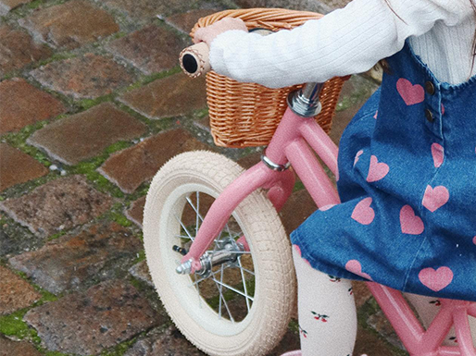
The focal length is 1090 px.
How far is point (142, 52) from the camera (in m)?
3.771
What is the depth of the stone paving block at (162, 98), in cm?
357.8
